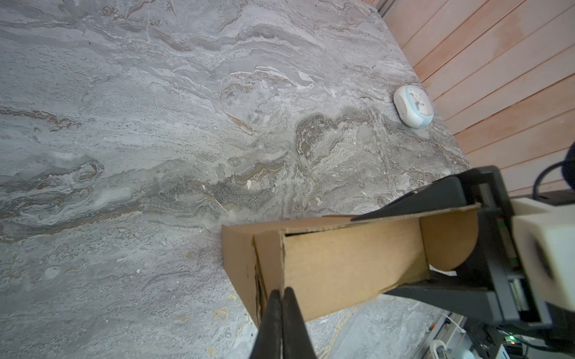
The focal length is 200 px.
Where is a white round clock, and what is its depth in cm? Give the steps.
Pixel: (412, 101)
Edge pixels: (406, 85), (422, 127)
Apparent span = sqrt((422 - 406)^2 + (127 - 85)^2) = 45 px
Real span ≈ 10.3 cm
Distance from the camera = focal length * real span / apparent span = 200 * 10.3 / 45 = 45.8 cm
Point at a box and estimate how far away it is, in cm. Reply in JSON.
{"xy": [342, 261], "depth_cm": 13.4}
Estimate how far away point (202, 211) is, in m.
0.261
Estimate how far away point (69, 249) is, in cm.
20.3
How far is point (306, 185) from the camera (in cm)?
33.3
